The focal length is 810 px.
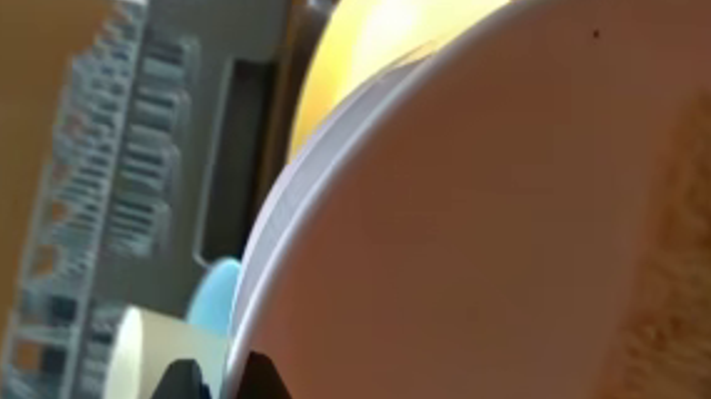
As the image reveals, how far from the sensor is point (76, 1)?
1.121m

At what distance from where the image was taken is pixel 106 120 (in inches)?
31.71

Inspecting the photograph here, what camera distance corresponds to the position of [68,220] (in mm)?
941

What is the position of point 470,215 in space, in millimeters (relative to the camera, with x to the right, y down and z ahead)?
(15, 2, 115)

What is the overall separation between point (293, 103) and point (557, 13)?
1.352 ft

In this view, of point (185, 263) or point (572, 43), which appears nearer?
point (572, 43)

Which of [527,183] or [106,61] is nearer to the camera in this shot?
[527,183]

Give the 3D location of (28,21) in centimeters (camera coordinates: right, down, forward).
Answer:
(-46.7, -25.6, 108.9)

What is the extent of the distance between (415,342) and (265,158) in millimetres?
446

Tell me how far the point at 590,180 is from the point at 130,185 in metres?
0.441

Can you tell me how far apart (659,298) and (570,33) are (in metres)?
0.047

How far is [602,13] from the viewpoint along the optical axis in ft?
0.342

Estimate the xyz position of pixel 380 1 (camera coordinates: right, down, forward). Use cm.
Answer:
(1.1, -9.8, 40.3)

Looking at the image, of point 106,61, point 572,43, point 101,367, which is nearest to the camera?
point 572,43

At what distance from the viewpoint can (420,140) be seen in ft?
0.349

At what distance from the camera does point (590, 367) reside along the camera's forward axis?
5.22 inches

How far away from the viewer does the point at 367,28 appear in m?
0.413

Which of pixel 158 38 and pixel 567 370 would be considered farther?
pixel 158 38

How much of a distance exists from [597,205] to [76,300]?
34.96 inches

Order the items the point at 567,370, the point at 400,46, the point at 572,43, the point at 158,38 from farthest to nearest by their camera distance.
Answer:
the point at 158,38 > the point at 400,46 > the point at 567,370 > the point at 572,43

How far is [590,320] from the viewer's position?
0.129 metres

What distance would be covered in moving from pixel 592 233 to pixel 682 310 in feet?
0.066

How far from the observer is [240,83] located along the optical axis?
565 millimetres
